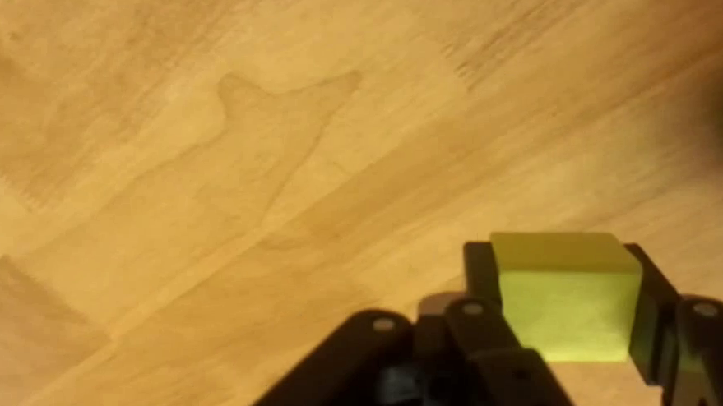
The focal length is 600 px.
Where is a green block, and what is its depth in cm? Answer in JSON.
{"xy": [567, 273], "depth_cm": 14.5}
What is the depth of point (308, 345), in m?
0.355
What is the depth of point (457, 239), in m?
0.302
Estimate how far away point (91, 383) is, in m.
0.393
